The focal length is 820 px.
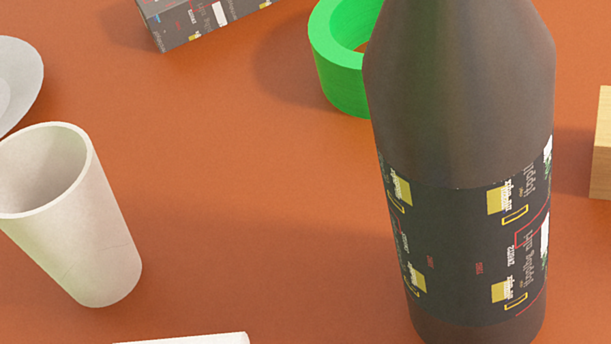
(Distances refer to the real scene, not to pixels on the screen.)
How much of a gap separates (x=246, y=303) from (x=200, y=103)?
0.19 meters

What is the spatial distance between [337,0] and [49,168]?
0.772ft

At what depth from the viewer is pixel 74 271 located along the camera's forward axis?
0.47m

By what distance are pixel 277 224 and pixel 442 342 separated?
14.2cm

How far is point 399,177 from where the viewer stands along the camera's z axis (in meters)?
0.34

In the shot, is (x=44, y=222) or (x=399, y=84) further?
(x=44, y=222)

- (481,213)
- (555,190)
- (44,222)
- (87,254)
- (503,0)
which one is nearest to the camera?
(503,0)

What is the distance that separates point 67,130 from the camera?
466 mm

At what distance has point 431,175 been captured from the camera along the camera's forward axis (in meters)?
0.33

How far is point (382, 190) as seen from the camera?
527mm

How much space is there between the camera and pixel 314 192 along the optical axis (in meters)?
0.54

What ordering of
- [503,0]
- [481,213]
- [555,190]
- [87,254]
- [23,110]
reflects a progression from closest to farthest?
[503,0]
[481,213]
[87,254]
[555,190]
[23,110]

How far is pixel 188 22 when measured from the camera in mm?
655

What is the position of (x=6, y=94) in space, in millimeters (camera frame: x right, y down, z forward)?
(-243, -63, 664)

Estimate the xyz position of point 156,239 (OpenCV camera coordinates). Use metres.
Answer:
(-0.098, 0.045, 0.538)

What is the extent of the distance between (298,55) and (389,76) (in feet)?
1.08

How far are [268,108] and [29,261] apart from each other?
0.647 ft

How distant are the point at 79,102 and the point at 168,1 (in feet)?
0.35

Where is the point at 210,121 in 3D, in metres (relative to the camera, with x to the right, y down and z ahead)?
(-0.070, -0.037, 0.601)

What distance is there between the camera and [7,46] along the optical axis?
0.69m

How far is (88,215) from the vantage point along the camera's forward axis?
450 mm

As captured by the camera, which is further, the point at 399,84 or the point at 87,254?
the point at 87,254
